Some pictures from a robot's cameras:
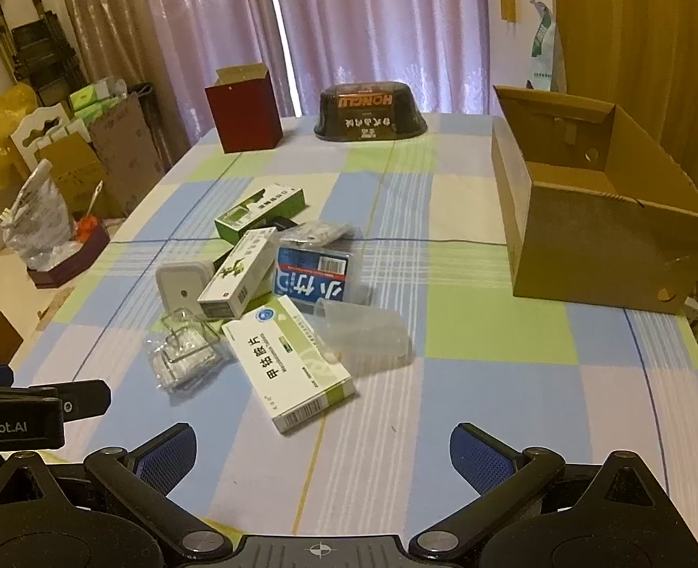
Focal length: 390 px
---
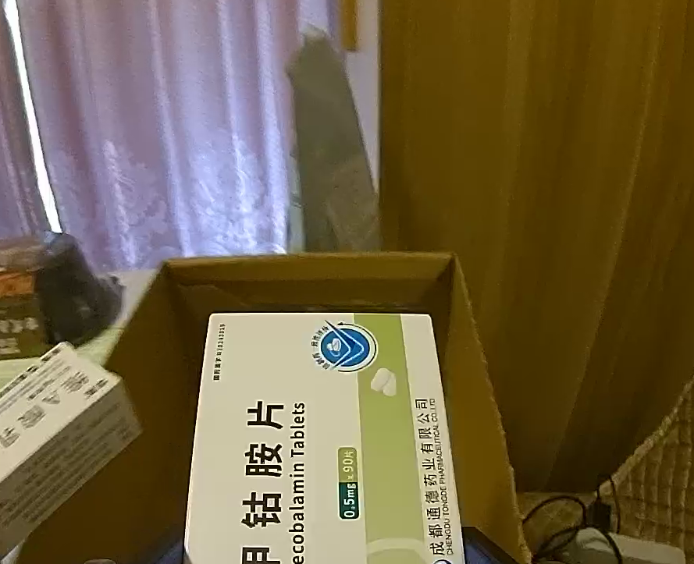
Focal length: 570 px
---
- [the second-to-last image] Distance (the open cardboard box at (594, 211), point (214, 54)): 166.9 cm
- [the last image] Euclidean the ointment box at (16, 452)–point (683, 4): 68.8 cm
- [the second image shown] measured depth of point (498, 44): 54.3 cm
